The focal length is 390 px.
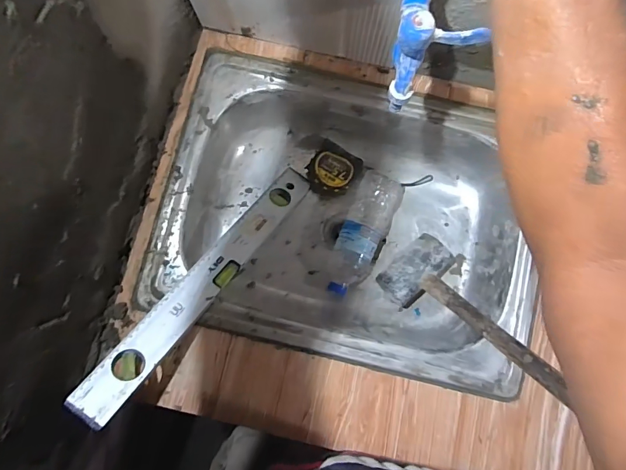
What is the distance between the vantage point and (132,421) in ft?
4.332

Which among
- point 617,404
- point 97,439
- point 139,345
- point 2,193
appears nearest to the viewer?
point 617,404

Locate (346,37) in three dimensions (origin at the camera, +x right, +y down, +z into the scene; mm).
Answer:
(46, -271, 541)

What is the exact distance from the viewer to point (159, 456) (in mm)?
1400

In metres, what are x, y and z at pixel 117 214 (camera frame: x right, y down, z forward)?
(-0.251, -0.027, 0.505)

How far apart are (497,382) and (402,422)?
0.453 feet

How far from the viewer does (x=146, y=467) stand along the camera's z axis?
4.452 feet

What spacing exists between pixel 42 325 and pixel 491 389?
54.5cm

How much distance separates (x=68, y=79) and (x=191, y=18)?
0.880ft

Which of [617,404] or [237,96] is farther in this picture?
[237,96]

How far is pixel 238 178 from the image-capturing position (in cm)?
69.4

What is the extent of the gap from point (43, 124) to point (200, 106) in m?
0.265

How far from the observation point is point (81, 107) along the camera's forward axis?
396mm

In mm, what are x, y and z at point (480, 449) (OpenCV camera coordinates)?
(218, 280, 513)

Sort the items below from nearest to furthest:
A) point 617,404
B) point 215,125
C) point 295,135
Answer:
point 617,404, point 215,125, point 295,135

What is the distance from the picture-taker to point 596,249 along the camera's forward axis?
0.224 m

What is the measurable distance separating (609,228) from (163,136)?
548 mm

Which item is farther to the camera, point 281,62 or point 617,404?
point 281,62

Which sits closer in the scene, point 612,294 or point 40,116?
point 612,294

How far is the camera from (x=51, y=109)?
1.177 feet

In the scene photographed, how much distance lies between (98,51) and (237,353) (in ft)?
1.276

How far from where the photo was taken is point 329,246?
688 mm

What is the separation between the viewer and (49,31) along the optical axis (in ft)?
1.104
